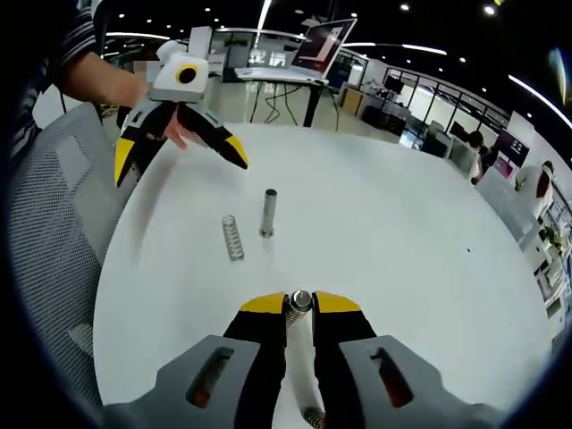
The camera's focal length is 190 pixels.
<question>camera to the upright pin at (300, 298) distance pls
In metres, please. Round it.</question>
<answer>0.12 m</answer>
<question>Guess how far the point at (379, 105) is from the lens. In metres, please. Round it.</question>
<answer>3.84 m</answer>
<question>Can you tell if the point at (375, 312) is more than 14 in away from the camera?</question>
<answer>No</answer>
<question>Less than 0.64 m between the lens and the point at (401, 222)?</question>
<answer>Yes</answer>
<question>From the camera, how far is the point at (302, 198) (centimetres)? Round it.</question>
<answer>27 cm</answer>
